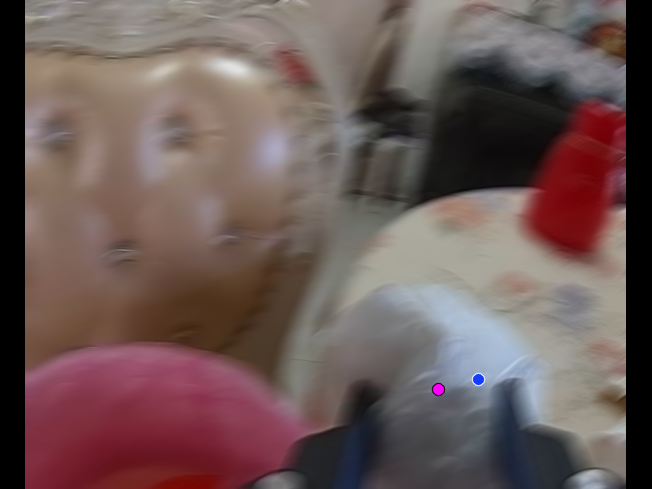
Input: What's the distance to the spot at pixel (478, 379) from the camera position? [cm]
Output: About 10.7 cm.
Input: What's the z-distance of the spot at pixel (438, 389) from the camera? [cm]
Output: About 10.5 cm.
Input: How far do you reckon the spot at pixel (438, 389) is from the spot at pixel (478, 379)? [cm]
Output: About 1.1 cm.
